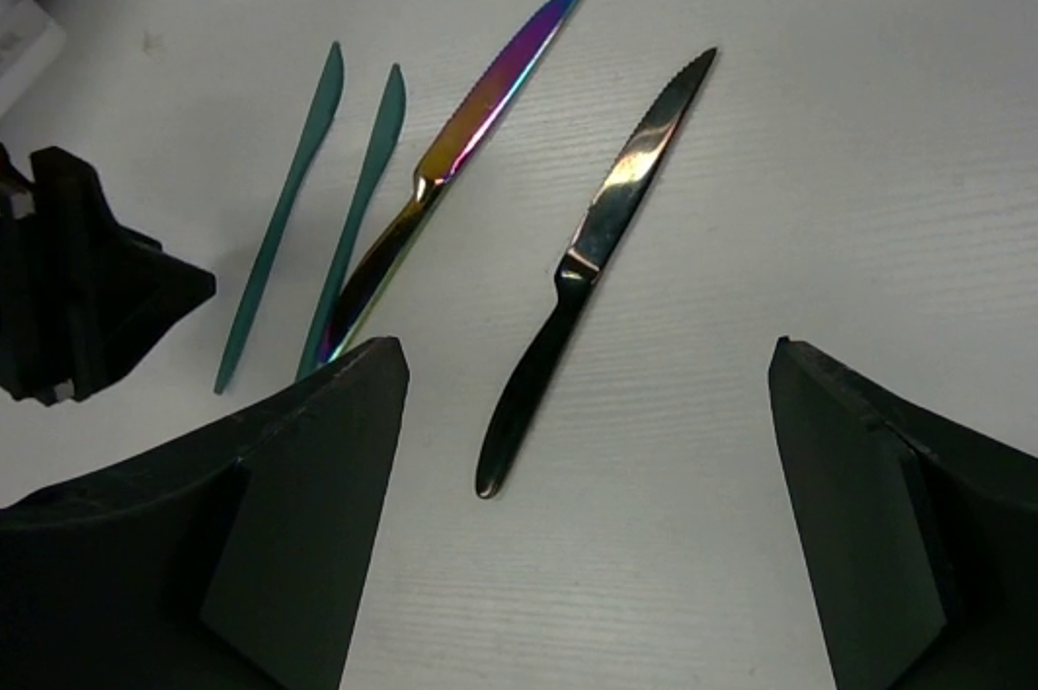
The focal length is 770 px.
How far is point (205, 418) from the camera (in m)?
0.397
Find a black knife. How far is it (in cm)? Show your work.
Position in the image: (617, 201)
Edge pixels: (476, 483), (683, 68)
Span in the image = sqrt((683 - 476)^2 + (483 - 68)^2) = 464 px
Actual span: about 20.1 cm
Depth = focal length * actual span / span in the image = 770 * 20.1 / 464 = 33.4 cm
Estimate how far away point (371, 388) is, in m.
0.129
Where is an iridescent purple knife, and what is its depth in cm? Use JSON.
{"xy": [479, 114], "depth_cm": 35.1}
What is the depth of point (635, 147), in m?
0.325
